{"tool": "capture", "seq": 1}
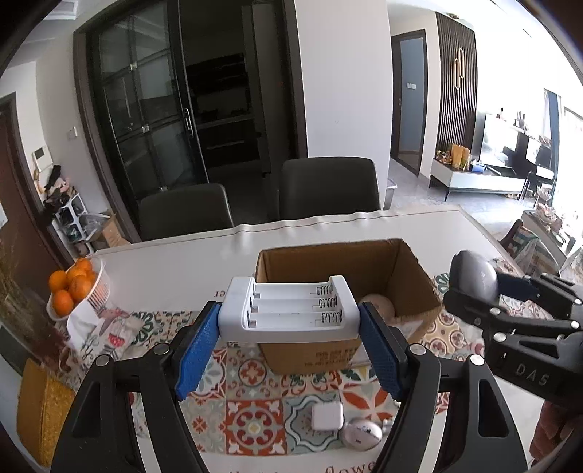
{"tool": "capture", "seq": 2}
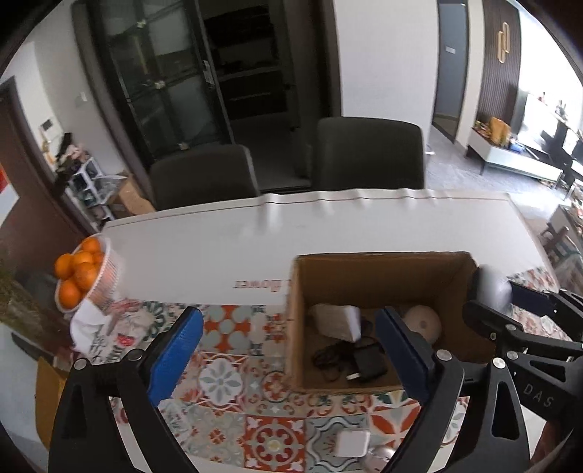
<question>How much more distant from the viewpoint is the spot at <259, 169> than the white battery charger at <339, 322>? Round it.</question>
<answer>166 cm</answer>
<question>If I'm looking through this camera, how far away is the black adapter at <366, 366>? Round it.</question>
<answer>26 cm</answer>
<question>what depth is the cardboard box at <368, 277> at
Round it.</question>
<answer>27 cm</answer>
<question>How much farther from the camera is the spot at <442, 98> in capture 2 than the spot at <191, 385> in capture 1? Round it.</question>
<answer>213 cm</answer>
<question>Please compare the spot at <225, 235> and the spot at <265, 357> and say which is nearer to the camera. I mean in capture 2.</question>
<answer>The spot at <265, 357></answer>
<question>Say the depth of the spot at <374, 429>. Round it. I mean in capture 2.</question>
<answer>23 cm</answer>
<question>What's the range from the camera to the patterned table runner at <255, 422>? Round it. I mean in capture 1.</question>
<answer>26 cm</answer>
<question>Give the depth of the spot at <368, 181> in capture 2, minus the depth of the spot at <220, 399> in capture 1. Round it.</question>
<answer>37 cm</answer>
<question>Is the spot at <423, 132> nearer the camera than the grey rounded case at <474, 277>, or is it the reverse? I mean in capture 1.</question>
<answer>The grey rounded case at <474, 277></answer>
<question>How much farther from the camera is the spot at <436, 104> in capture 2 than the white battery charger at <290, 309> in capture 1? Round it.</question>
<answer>223 cm</answer>
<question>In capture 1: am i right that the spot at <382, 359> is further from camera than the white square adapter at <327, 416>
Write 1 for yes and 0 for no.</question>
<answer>0</answer>
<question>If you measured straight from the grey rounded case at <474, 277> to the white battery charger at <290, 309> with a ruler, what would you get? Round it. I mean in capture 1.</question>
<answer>13 cm</answer>
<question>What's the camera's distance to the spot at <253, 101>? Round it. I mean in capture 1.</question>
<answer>130 cm</answer>
